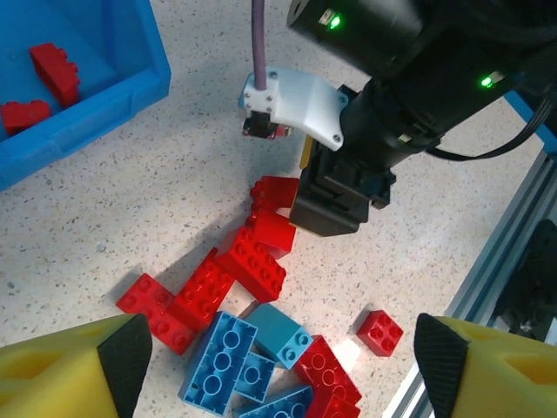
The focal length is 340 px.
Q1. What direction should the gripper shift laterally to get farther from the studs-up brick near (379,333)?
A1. left

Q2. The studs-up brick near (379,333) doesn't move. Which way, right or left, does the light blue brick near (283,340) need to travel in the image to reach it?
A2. right

